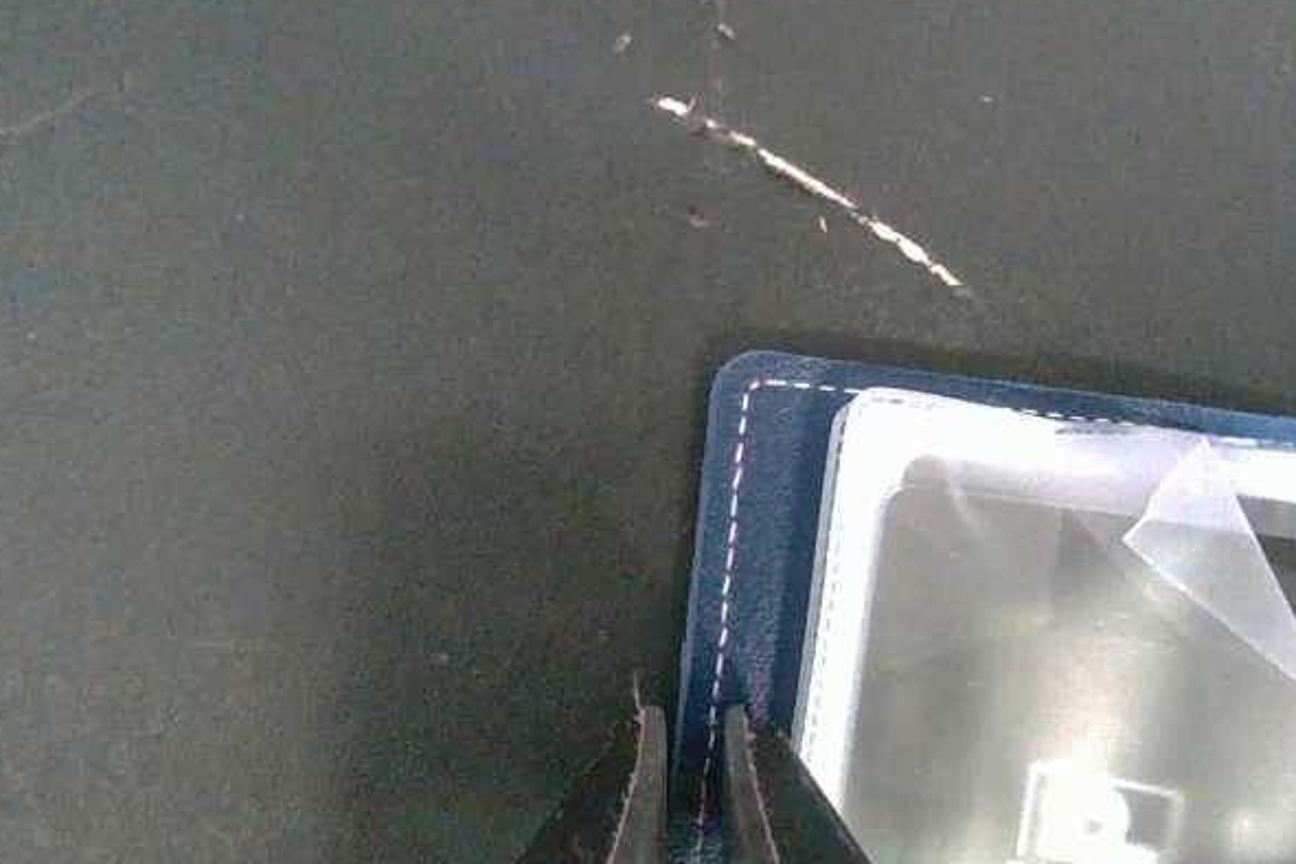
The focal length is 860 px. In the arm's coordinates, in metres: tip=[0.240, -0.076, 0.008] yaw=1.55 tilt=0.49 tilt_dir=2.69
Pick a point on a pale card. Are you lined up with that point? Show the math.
Pale card: pixel (1038, 683)
Spot straight below the gripper: (691, 760)
Offset right in the picture: about 0.040 m
Offset up in the picture: about 0.009 m
Picture right, in the arm's axes = (cos(yaw), sin(yaw)) = (cos(1.55), sin(1.55)) = (0.021, 1.000)
Picture up, in the arm's axes = (-sin(yaw), cos(yaw)) = (-1.000, 0.021)
Move = offset right * picture right + offset up * picture up = 0.040 * (0.021, 1.000) + 0.009 * (-1.000, 0.021) = (-0.008, 0.040) m
Goal = tip + move = (0.240, -0.076) + (-0.008, 0.040) = (0.232, -0.036) m
Length of the move = sqrt((-0.008)^2 + 0.040^2) = 0.041 m
Lined up (within 0.02 m)? 0.041 >= 0.02, so no
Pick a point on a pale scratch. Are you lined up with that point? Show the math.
Pale scratch: pixel (808, 185)
Spot straight below the gripper: (691, 760)
Offset right in the picture: about 0.013 m
Offset up in the picture: about 0.066 m
Picture right, in the arm's axes = (cos(yaw), sin(yaw)) = (cos(1.55), sin(1.55)) = (0.021, 1.000)
Picture up, in the arm's axes = (-sin(yaw), cos(yaw)) = (-1.000, 0.021)
Move = offset right * picture right + offset up * picture up = 0.013 * (0.021, 1.000) + 0.066 * (-1.000, 0.021) = (-0.066, 0.014) m
Goal = tip + move = (0.240, -0.076) + (-0.066, 0.014) = (0.174, -0.062) m
Length of the move = sqrt((-0.066)^2 + 0.014^2) = 0.067 m
Lined up (within 0.02 m)? 0.067 >= 0.02, so no
